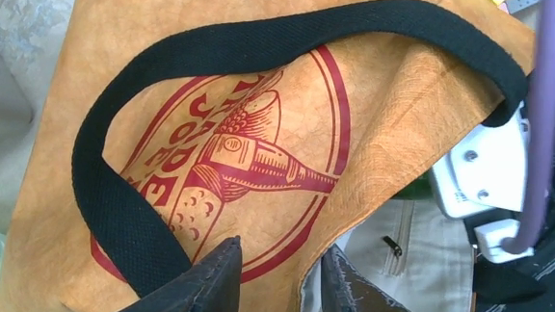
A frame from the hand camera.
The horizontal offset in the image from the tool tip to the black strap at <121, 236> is 6.6 cm to the left.
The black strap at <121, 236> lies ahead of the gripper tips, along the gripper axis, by 1.4 cm.
